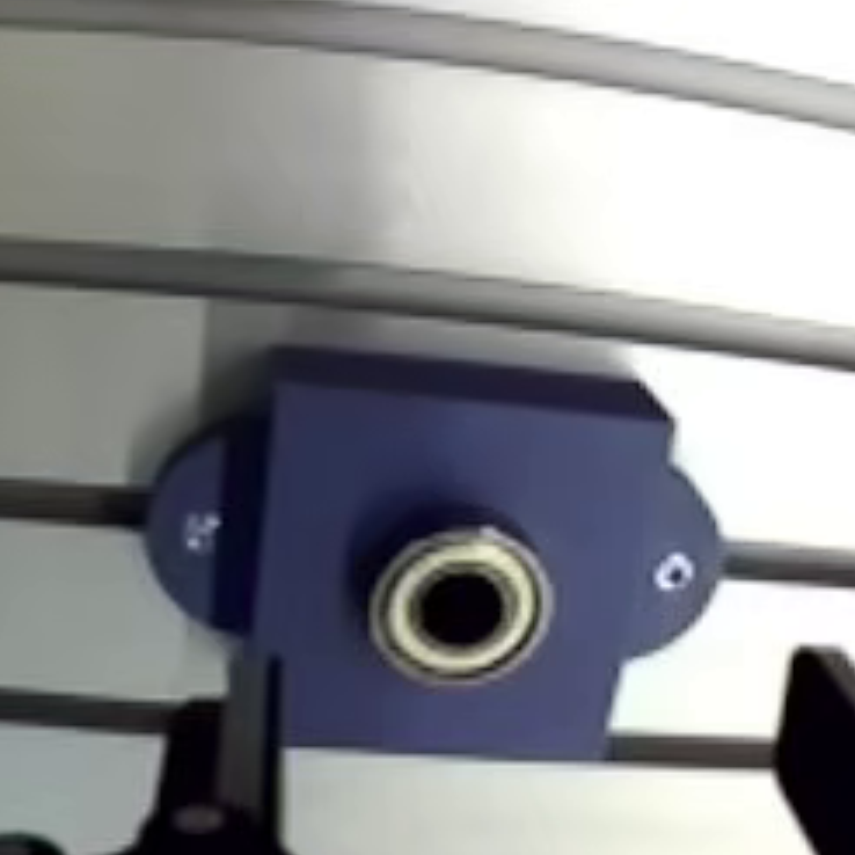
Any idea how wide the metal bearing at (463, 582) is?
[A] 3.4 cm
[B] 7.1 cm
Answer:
[A]
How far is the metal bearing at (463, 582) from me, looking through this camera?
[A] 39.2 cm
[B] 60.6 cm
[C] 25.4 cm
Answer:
[C]
